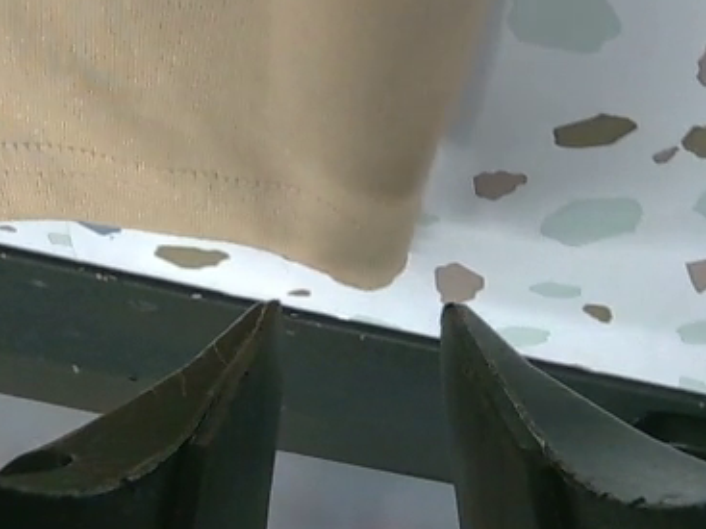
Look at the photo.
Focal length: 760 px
**The spot at pixel (541, 222) from the spot at pixel (172, 127), distance? Answer in m. Return JSON.**
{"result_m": 0.077}

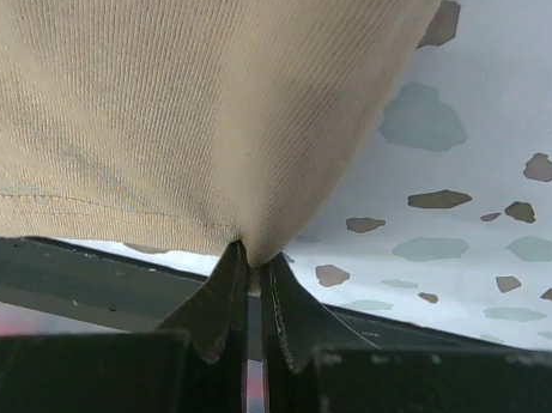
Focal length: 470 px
**The spot at pixel (17, 96) from the spot at pixel (426, 78), distance? Answer in m. Return JSON.**
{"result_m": 0.081}

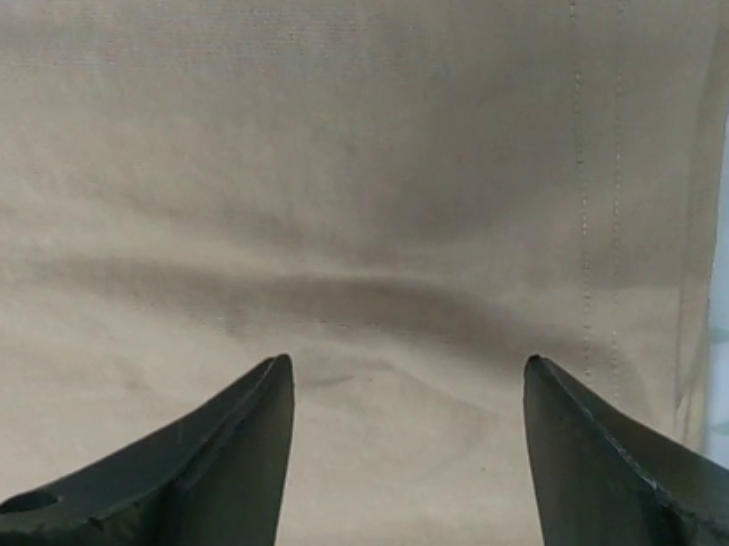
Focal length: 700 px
**The spot at pixel (364, 328) from the spot at pixel (185, 197), distance? Answer in m. Return JSON.**
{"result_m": 0.057}

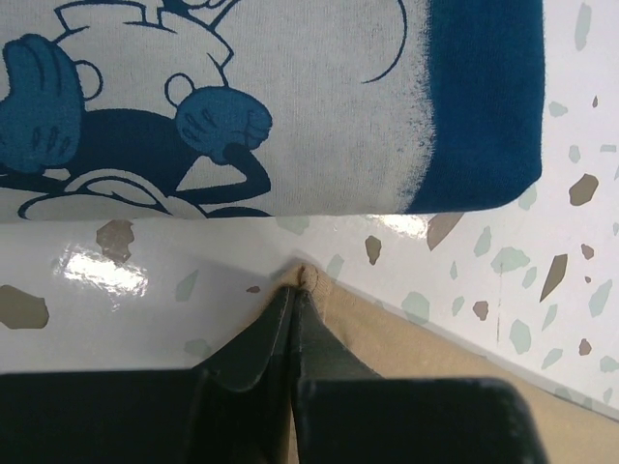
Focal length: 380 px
**The spot at pixel (471, 71) from the spot at pixel (247, 362), distance? Answer in m. Return JSON.**
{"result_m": 0.102}

